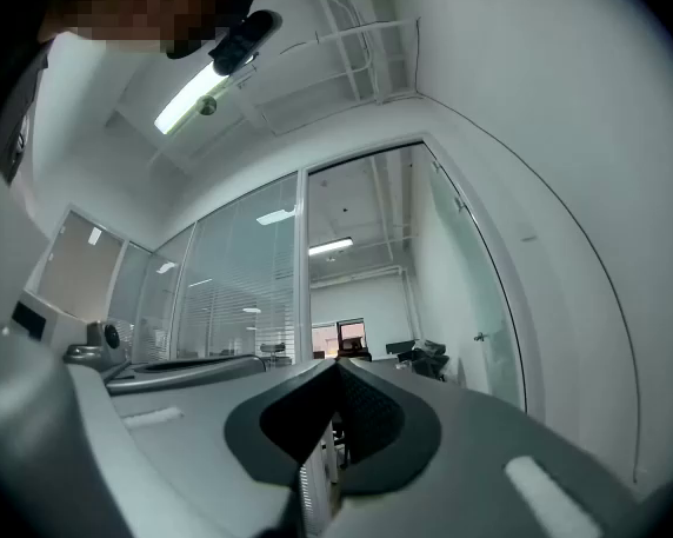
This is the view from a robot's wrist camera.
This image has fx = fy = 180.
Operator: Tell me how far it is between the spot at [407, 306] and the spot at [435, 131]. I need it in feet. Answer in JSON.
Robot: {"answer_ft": 13.6}
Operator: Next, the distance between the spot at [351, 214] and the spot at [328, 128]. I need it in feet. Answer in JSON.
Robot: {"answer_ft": 8.1}
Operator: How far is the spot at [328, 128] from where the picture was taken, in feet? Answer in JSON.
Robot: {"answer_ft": 4.7}
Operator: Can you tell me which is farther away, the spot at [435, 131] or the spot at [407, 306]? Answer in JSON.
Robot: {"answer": "spot at [407, 306]"}
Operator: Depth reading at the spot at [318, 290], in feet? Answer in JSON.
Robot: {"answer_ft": 17.9}
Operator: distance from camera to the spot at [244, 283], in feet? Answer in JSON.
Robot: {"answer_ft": 3.6}
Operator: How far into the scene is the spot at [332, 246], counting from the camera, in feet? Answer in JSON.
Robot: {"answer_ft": 11.4}
